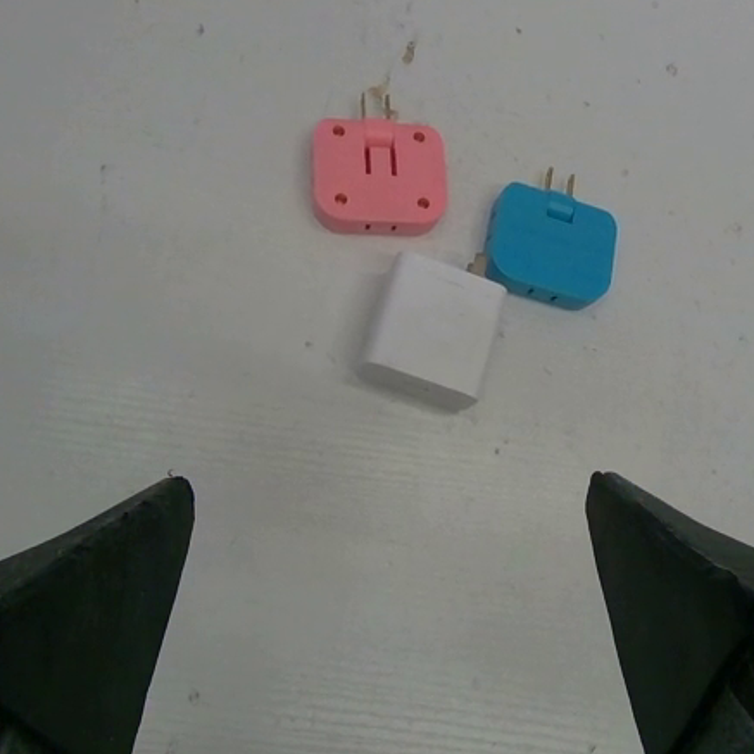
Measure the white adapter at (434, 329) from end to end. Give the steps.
Physical span ≈ 6.0 cm
Edge pixels: (413, 396), (455, 268)
Span in the image = √((455 − 413)² + (396 − 268)²) = 135 px
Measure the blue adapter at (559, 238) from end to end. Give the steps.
Physical span ≈ 6.7 cm
Edge pixels: (490, 218), (614, 255)
Span in the image = √((614 − 490)² + (255 − 218)²) = 129 px
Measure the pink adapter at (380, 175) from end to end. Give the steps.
Physical span ≈ 6.5 cm
Edge pixels: (311, 175), (446, 175)
Span in the image = 446 − 311 = 135 px
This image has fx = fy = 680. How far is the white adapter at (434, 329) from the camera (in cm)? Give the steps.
Depth = focal length × physical span / span in the image = 680 × 6.0 / 135 = 30.2 cm
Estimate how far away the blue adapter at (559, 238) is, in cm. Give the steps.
Depth = focal length × physical span / span in the image = 680 × 6.7 / 129 = 35.3 cm
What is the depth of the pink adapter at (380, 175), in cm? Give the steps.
Depth = focal length × physical span / span in the image = 680 × 6.5 / 135 = 32.7 cm
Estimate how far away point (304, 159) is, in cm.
33.0
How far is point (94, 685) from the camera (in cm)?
10.1
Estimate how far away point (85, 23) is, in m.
0.320
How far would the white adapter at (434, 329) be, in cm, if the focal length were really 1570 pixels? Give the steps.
Depth = focal length × physical span / span in the image = 1570 × 6.0 / 135 = 69.8 cm
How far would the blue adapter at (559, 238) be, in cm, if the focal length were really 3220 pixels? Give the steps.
Depth = focal length × physical span / span in the image = 3220 × 6.7 / 129 = 167.2 cm
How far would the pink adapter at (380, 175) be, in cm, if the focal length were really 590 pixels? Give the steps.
Depth = focal length × physical span / span in the image = 590 × 6.5 / 135 = 28.4 cm
